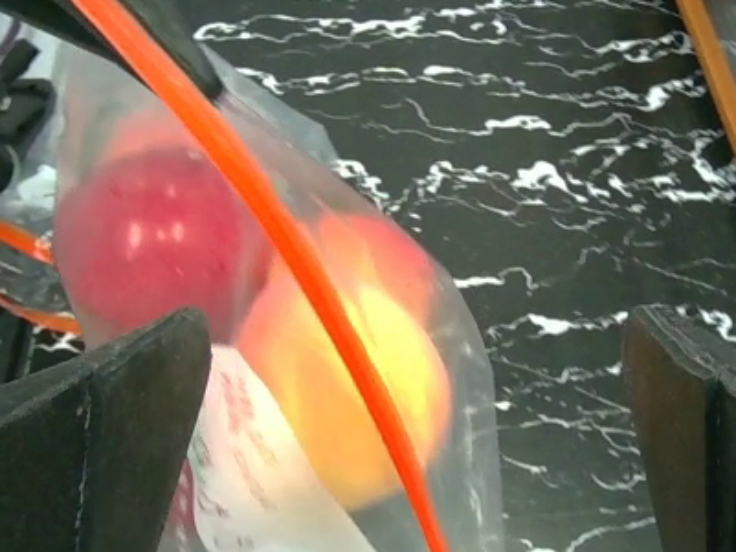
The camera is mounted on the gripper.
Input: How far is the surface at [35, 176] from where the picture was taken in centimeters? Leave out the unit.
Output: 53.6
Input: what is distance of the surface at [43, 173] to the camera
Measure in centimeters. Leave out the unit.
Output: 54.0
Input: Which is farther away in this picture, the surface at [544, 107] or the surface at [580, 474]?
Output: surface at [544, 107]
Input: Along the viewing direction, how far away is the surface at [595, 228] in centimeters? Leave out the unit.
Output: 53.2
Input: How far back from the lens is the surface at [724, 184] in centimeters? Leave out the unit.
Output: 54.9
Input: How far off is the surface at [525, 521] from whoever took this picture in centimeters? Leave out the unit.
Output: 44.1
